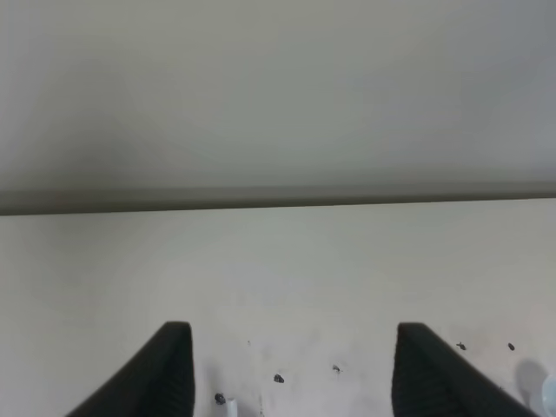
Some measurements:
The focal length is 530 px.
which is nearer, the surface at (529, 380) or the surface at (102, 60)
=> The surface at (102, 60).
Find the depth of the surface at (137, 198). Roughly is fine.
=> 65 cm.
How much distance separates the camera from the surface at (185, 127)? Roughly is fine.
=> 55 cm.
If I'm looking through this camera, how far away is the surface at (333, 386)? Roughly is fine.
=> 56 cm.
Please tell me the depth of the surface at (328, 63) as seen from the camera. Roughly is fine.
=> 50 cm.
